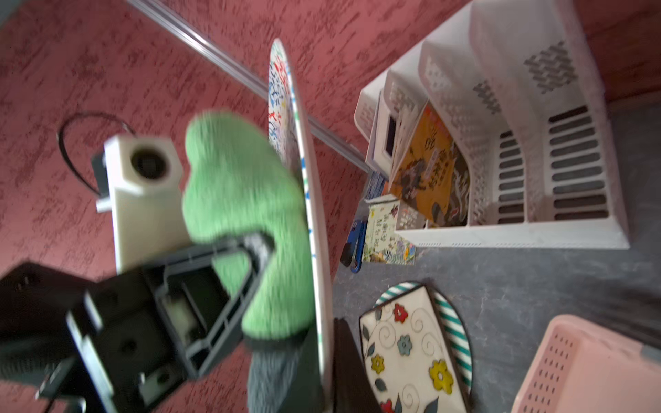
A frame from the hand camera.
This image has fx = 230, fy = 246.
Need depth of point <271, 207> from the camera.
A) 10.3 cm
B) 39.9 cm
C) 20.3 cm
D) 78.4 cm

A

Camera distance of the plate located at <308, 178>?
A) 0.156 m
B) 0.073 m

B

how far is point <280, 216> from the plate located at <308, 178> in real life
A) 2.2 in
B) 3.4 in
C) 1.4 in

C

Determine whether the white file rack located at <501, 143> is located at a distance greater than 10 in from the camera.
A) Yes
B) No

A

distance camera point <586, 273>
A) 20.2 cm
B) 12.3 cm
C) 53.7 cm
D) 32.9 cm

D

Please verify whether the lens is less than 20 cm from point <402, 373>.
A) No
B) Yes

A

